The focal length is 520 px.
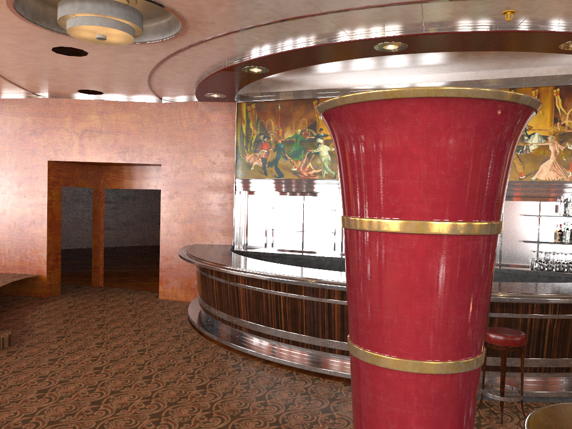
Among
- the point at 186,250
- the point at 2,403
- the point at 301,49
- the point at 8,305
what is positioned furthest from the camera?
the point at 8,305

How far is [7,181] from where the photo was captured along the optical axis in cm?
930

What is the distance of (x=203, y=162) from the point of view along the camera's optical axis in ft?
29.8

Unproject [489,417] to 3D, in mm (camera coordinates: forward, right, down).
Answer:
(4530, 1784, 1782)

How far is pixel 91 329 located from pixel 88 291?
2.98 m

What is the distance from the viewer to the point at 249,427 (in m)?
4.18

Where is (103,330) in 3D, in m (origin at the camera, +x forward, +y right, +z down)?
(7.09, -2.52, 1.60)

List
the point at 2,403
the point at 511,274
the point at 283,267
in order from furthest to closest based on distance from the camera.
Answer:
the point at 511,274 > the point at 283,267 > the point at 2,403

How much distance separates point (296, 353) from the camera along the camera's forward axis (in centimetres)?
581

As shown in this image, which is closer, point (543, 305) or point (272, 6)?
point (272, 6)

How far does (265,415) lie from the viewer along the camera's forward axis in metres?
4.43

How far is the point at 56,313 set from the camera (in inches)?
316

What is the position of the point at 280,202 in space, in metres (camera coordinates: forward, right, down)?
(9.04, -0.09, -0.21)

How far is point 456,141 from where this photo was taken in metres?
0.79

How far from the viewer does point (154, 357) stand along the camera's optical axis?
5.97 m

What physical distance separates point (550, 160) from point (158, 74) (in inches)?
223

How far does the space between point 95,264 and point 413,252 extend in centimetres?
1041

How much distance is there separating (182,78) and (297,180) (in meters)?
2.46

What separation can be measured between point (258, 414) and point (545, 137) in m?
5.58

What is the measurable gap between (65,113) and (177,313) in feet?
13.6

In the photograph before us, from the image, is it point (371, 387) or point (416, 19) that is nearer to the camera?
point (371, 387)

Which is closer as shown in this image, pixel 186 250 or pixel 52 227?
pixel 186 250

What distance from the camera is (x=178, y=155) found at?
923 cm
